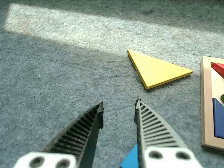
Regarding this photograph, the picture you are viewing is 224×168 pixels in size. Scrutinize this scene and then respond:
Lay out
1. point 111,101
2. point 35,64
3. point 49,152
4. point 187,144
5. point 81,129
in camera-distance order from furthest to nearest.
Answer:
point 35,64 > point 111,101 > point 187,144 > point 81,129 > point 49,152

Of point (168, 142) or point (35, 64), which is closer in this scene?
point (168, 142)

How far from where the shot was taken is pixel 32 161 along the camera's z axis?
0.227ft

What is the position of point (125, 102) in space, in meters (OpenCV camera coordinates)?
(0.017, 0.024, 0.203)

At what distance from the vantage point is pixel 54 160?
69 mm

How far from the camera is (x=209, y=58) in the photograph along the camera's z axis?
8.68 inches

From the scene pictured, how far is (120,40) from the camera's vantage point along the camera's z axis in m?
0.255

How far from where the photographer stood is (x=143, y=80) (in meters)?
0.208

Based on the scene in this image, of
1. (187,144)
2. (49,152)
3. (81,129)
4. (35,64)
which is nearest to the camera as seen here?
(49,152)

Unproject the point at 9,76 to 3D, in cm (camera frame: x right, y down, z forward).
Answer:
(-14.9, -1.1, 23.1)

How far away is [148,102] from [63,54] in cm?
14.8

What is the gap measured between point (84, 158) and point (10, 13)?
0.333 meters

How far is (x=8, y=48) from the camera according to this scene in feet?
0.848

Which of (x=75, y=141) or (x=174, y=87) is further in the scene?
(x=174, y=87)

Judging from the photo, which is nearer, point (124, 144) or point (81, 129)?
point (81, 129)

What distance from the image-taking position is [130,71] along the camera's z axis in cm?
22.6

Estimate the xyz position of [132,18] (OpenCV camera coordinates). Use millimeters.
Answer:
(37, -114, 278)

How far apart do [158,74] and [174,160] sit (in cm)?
15.5

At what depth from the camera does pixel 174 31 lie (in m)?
0.260

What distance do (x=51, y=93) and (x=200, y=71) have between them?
208mm

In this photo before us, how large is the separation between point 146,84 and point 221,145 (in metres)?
0.103

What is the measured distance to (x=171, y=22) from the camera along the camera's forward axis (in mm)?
269
